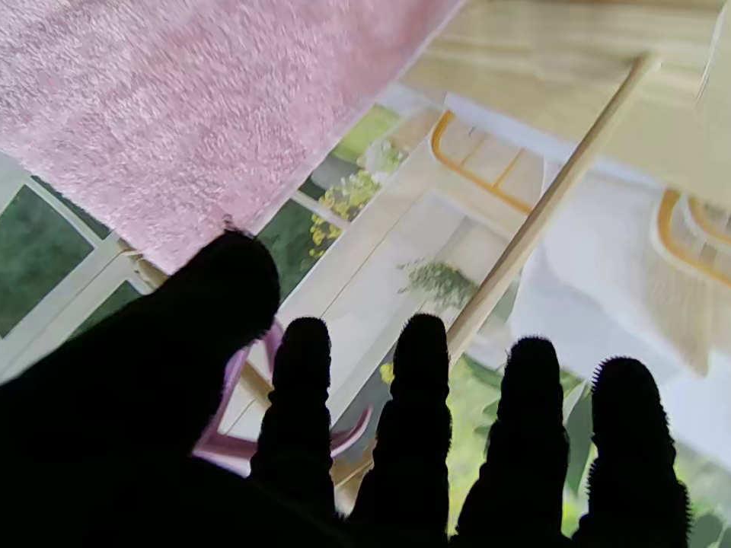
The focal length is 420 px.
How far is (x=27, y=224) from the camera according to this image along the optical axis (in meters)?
0.630

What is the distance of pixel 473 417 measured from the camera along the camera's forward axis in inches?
17.11

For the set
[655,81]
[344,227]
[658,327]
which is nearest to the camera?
[655,81]

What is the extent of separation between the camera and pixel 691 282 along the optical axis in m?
0.411

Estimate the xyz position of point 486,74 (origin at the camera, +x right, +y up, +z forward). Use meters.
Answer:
(0.112, 0.184, 0.385)

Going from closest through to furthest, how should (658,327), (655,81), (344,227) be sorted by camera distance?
1. (655,81)
2. (658,327)
3. (344,227)

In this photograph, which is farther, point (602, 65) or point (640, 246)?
point (640, 246)

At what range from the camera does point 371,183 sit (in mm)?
546

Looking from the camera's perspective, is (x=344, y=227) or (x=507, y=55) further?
(x=344, y=227)

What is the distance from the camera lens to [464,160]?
52.4 cm

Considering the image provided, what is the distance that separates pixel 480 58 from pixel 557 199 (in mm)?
165

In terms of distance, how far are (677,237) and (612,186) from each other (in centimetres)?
8.3

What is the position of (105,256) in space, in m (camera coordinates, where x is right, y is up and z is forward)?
(-0.369, 0.025, 0.582)

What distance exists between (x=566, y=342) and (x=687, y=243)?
157 millimetres

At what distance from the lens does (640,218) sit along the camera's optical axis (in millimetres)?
442

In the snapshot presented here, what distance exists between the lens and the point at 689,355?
390 mm

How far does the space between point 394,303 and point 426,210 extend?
12.3cm

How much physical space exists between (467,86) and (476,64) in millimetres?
38

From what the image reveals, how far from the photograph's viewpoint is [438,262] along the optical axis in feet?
1.615

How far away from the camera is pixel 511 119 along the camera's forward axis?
0.433 metres

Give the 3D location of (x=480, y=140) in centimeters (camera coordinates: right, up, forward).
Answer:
(14.4, 16.7, 52.4)

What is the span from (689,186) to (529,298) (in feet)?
0.562

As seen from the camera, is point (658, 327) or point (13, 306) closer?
point (658, 327)
